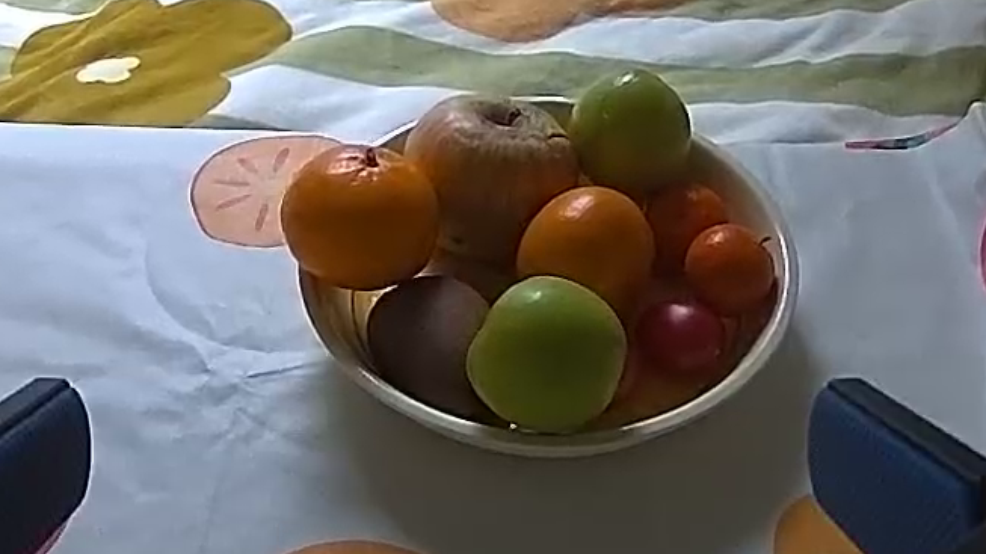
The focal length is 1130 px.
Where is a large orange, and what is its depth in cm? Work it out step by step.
Location: (361, 213)
Endpoints: (280, 218), (438, 218)
Span in pixels = 438 - 280 = 158 px
Real span ~ 6.0 cm
Distance from the camera = focal length * real span / span in pixels = 1130 * 6.0 / 158 = 42.9 cm
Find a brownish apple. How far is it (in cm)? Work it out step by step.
Location: (496, 159)
Endpoints: (421, 119), (535, 213)
Span in pixels = sqrt((535 - 421)**2 + (213 - 119)**2) = 148 px
Real span ~ 6.2 cm
Distance from the camera = focal length * real span / span in pixels = 1130 * 6.2 / 148 = 47.3 cm
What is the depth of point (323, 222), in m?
0.417
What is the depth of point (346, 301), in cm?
44.8
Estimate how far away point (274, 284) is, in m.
0.482
